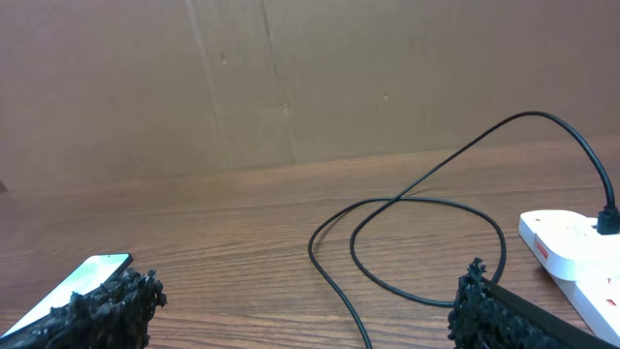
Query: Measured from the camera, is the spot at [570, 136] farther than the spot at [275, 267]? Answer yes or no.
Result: Yes.
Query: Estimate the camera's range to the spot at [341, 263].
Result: 36.9 centimetres.
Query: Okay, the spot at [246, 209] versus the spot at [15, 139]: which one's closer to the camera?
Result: The spot at [246, 209].
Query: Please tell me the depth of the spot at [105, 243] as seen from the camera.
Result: 51.1 centimetres.
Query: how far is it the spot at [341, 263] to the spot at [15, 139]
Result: 88.9 centimetres.
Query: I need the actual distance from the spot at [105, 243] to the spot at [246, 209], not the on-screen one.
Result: 23.7 centimetres.
